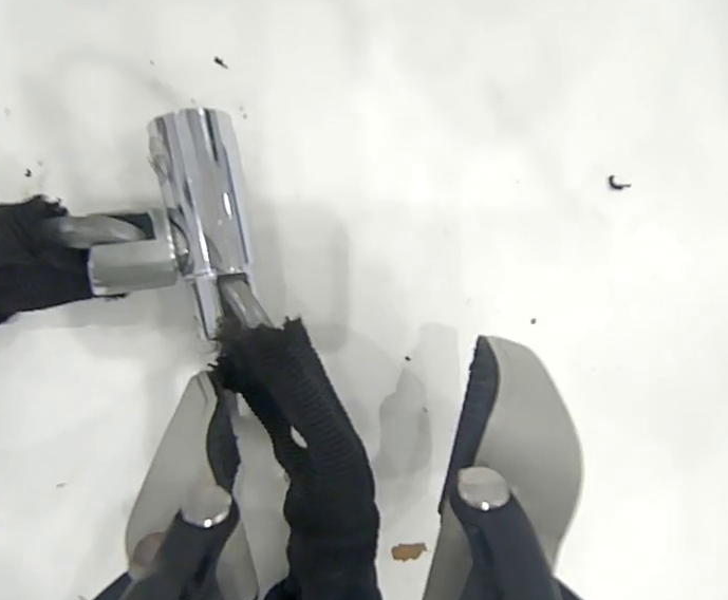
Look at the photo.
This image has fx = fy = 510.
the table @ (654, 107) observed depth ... 15.3 cm
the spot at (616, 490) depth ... 15.5 cm
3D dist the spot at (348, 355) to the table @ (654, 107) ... 11.5 cm
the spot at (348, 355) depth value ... 13.6 cm
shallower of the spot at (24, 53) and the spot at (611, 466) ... the spot at (24, 53)
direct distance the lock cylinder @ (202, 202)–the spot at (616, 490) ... 14.9 cm
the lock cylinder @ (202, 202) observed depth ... 11.2 cm
